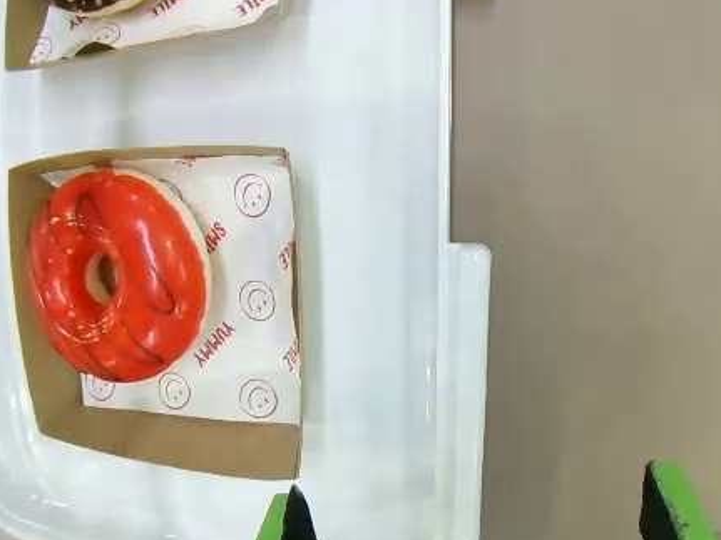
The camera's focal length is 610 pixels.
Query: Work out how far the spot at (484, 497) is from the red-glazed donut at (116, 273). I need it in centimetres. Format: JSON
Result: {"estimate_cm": 18.9}
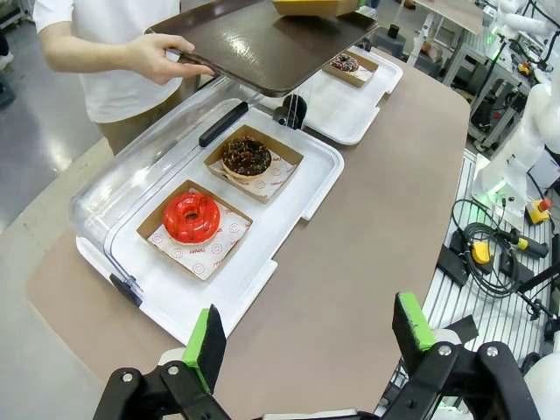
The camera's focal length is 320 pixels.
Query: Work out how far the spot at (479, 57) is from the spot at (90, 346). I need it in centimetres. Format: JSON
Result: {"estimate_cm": 239.5}
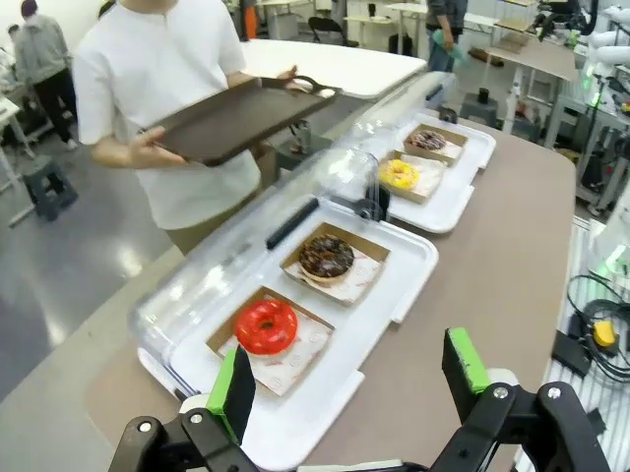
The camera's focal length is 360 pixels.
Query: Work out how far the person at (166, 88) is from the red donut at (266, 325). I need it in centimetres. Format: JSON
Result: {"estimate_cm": 54.4}
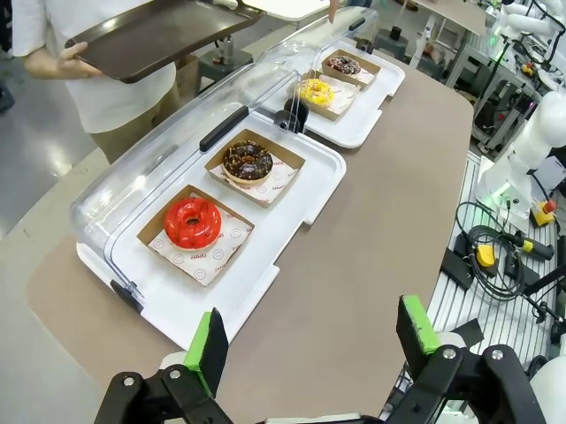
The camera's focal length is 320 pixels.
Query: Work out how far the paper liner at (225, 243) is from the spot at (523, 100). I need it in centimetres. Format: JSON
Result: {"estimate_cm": 223.9}
